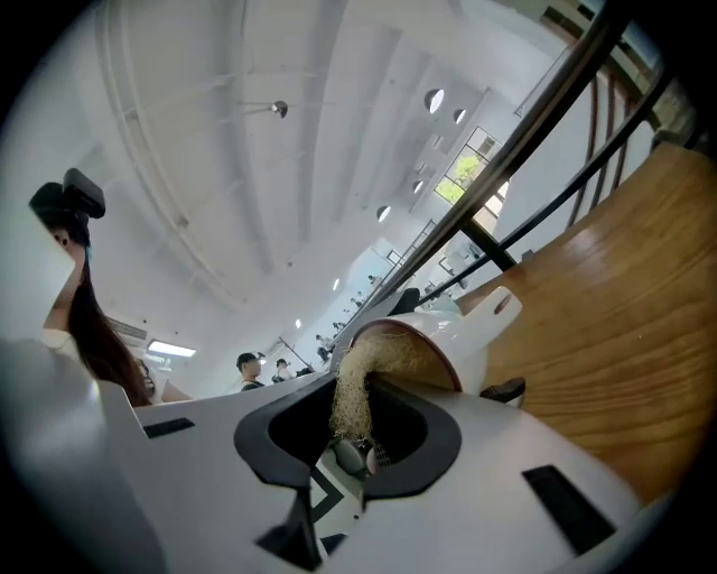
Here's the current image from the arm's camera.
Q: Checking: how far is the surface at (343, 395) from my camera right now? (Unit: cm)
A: 8.8 cm
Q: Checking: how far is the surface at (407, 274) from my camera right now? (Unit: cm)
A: 90.0 cm
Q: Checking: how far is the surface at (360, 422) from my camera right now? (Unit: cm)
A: 8.1 cm
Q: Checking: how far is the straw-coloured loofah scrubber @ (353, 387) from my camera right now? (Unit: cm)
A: 8.9 cm
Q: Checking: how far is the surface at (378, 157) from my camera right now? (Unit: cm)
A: 393.3 cm
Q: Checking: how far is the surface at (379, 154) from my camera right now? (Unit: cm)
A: 387.2 cm
